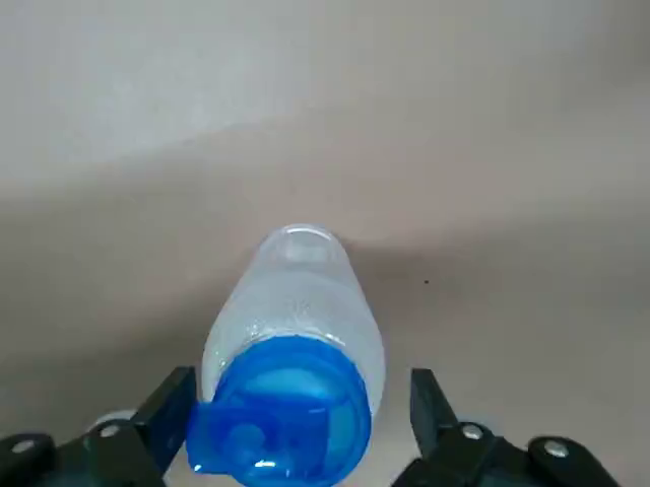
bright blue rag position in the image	Not in view.
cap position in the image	<285, 416>
